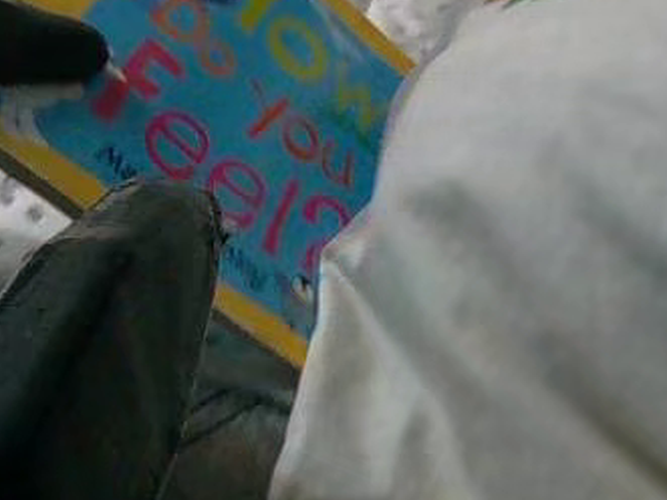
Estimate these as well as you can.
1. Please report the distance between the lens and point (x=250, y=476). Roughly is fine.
roughly 30 cm
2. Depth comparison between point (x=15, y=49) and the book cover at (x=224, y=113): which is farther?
the book cover at (x=224, y=113)
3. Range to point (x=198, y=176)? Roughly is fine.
roughly 29 cm
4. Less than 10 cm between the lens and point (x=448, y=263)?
nope
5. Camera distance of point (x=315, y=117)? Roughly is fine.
roughly 33 cm
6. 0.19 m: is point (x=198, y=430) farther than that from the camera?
yep
